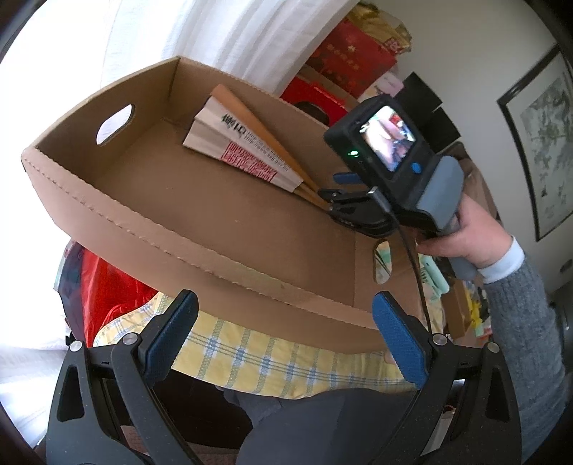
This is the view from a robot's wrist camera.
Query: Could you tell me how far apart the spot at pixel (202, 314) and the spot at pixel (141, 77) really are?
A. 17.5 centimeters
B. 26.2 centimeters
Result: B. 26.2 centimeters
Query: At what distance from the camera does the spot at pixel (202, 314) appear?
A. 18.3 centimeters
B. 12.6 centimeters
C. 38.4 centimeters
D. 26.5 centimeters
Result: A. 18.3 centimeters
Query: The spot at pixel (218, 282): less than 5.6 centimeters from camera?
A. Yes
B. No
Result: B. No
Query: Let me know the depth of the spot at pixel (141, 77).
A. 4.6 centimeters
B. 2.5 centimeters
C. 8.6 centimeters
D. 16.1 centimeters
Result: D. 16.1 centimeters
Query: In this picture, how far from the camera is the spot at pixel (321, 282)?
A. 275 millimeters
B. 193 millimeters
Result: A. 275 millimeters
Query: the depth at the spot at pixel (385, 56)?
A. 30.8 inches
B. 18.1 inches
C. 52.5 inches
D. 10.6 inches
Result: B. 18.1 inches
